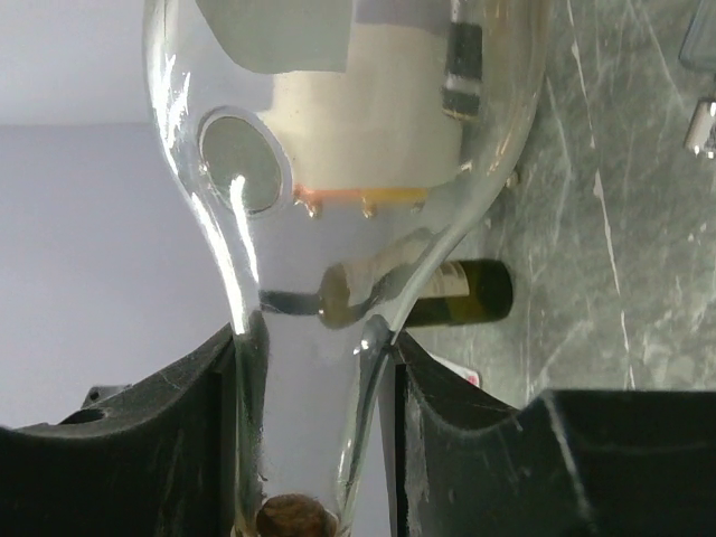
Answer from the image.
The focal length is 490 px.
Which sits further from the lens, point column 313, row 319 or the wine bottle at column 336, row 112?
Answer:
point column 313, row 319
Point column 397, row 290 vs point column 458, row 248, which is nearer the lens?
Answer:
point column 397, row 290
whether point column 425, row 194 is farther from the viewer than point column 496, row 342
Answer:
No
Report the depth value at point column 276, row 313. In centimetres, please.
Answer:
10.6
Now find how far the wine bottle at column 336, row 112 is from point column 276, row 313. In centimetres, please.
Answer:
4.5
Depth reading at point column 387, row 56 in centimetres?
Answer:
8.0
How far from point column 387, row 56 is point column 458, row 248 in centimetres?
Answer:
58.5
